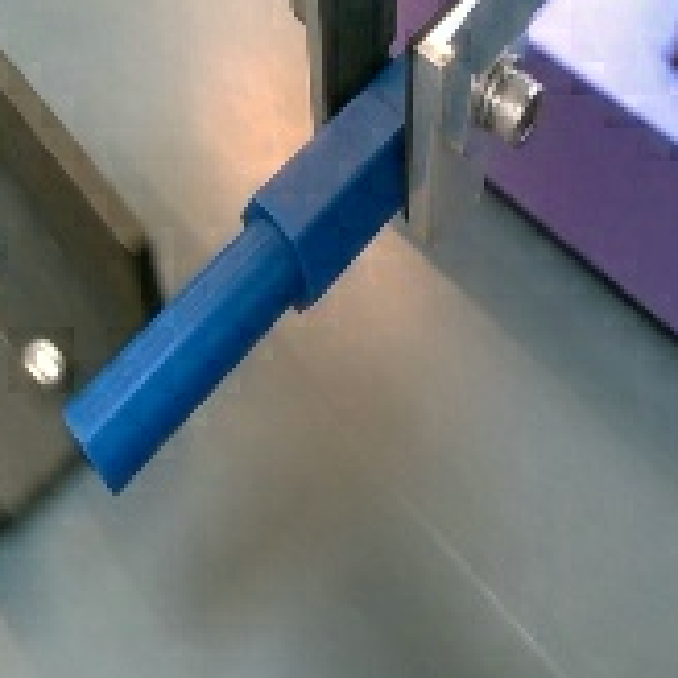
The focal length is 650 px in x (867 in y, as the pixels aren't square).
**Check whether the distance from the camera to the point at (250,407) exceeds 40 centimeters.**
no

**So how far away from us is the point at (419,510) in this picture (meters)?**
approx. 0.186 meters

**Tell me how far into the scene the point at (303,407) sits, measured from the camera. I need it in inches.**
approx. 7.9 inches

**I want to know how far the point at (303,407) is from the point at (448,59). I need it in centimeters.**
approx. 10.7 centimeters

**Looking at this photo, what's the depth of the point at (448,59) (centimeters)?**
approx. 11.3 centimeters

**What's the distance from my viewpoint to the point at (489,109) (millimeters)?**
approx. 119 millimeters

